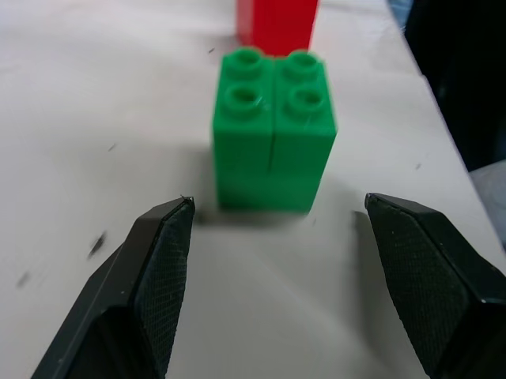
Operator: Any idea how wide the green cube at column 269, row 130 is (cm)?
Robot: 3.1 cm
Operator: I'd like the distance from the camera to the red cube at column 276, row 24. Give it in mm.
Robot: I'd say 133 mm.
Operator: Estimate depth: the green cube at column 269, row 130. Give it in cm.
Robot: It's about 7.7 cm away.
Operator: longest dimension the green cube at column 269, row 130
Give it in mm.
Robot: around 47 mm
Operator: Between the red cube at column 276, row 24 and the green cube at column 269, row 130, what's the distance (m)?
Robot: Around 0.080 m, point to point.
